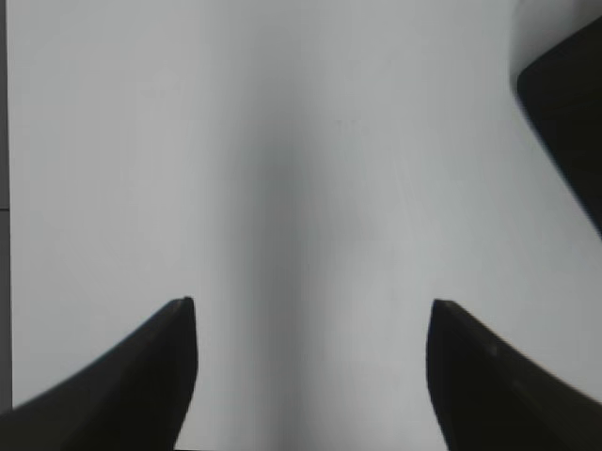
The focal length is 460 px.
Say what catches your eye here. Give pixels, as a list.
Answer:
- bag (569, 123)

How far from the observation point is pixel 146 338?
9.5cm

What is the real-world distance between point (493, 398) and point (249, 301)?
28.6cm

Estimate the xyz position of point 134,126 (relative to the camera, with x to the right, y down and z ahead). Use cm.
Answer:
(-13.6, -6.9, 37.4)

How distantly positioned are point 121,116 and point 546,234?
0.33 m

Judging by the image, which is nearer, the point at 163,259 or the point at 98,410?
the point at 98,410

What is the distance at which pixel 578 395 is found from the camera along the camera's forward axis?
0.08 m

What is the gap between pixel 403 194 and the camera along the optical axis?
1.117 ft

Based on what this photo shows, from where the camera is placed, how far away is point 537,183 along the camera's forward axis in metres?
0.33

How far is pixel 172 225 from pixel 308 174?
116mm

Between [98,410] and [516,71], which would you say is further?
[516,71]

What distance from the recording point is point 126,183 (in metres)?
0.37

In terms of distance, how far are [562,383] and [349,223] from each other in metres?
0.27

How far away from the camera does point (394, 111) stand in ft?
1.12

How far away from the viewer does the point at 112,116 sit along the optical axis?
37.7cm

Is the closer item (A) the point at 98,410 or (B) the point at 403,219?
(A) the point at 98,410

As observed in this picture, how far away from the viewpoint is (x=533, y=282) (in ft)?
1.07

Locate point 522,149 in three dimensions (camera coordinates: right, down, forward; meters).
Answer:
(0.154, -0.044, 0.328)
